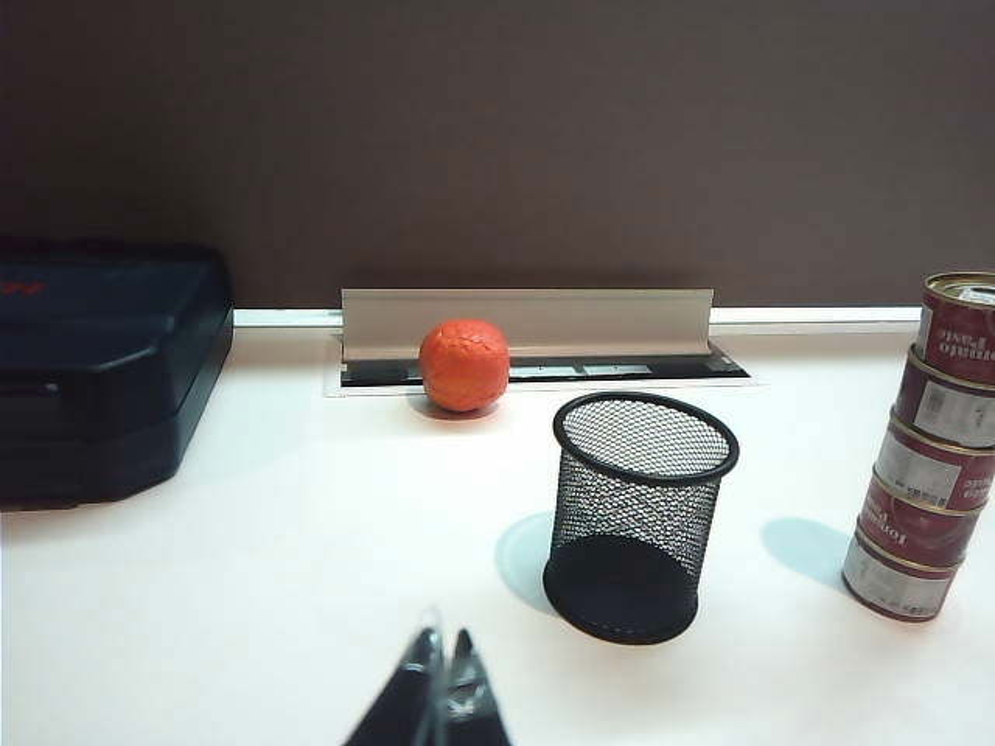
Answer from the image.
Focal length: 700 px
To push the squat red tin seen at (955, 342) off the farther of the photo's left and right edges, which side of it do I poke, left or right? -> right
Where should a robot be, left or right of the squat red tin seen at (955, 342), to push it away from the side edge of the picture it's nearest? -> right
